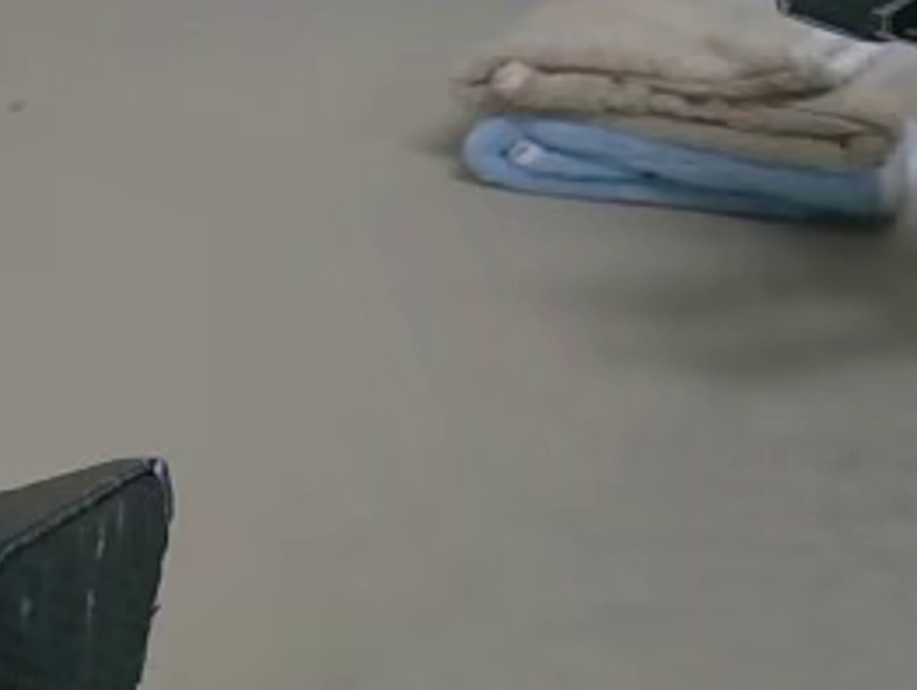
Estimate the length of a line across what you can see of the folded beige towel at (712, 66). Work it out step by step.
True size: about 14.8 cm
Edges: (510, 32), (910, 100)
Size in the image = sqrt((910 - 510)^2 + (100 - 32)^2) = 406 px
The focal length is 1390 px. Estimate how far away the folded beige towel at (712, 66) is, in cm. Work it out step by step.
Distance = focal length * true size / size in the image = 1390 * 14.8 / 406 = 50.7 cm
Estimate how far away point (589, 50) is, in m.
0.502
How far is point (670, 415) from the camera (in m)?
0.359
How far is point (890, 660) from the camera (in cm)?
27.5
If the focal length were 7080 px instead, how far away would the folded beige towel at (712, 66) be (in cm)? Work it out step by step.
Distance = focal length * true size / size in the image = 7080 * 14.8 / 406 = 258.1 cm
